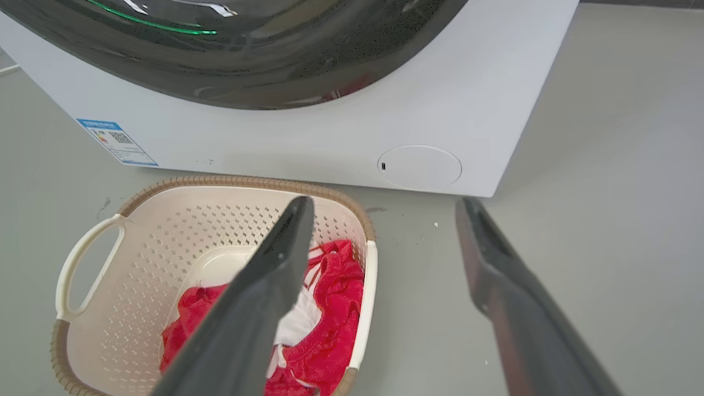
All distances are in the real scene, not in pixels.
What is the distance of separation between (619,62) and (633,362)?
1.927 ft

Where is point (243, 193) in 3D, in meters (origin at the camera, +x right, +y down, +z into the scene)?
(-0.133, -0.006, 0.455)

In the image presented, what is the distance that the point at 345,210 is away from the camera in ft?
1.36

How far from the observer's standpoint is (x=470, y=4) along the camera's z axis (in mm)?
281

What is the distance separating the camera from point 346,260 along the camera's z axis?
44.1 centimetres

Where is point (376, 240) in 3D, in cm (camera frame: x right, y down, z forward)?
(3.7, 6.2, 54.2)

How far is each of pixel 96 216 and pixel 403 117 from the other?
0.55 meters

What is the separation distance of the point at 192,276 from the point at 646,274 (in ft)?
2.09

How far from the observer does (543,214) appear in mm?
531

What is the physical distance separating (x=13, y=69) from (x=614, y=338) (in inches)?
53.61

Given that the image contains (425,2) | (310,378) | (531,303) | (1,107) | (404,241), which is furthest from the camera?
(1,107)

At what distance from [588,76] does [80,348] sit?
2.924ft

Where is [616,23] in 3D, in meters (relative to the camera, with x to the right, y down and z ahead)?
(0.598, -0.397, 0.751)

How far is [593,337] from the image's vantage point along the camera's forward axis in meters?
0.43

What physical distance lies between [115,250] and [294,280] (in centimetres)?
41.9

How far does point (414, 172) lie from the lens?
50.5 centimetres

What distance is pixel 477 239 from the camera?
9.1 cm

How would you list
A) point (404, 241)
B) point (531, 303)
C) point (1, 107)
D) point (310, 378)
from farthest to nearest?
point (1, 107), point (404, 241), point (310, 378), point (531, 303)

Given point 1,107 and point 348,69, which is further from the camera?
point 1,107

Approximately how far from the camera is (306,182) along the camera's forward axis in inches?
23.52

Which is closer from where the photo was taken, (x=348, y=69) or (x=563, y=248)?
(x=348, y=69)

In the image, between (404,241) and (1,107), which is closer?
(404,241)

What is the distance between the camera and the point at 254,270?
0.09 meters
